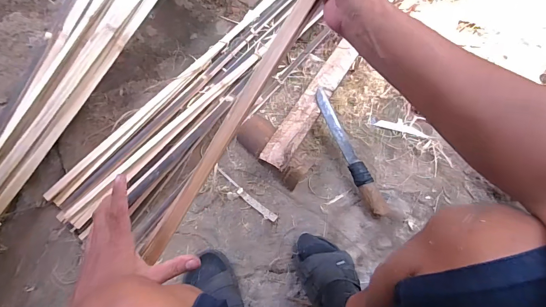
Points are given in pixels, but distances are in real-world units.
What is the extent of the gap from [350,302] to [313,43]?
63.6 centimetres

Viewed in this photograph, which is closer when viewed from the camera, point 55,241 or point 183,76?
point 55,241

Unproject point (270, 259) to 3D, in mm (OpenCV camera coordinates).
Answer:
(-6, 232, 727)

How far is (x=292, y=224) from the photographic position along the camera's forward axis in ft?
2.46

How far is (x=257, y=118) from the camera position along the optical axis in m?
0.77

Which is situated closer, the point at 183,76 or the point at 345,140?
the point at 345,140

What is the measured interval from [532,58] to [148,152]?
1045 millimetres

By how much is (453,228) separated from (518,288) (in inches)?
2.37

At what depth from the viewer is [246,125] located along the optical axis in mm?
760

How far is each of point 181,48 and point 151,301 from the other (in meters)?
0.75

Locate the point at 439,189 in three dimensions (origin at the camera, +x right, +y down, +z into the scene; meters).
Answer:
(0.387, 0.085, 0.770)

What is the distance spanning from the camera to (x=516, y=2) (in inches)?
36.96

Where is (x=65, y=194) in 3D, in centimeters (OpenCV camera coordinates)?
(-45.7, 9.2, 74.9)

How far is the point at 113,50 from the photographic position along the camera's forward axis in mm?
777

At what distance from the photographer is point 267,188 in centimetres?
76.9

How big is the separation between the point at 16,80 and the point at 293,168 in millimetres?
730

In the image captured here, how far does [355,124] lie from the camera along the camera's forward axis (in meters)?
0.81

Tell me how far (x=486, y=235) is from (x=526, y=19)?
3.222ft

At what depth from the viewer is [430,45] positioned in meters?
0.30

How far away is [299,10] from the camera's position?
0.38 metres

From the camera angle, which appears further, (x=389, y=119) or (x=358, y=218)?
(x=389, y=119)
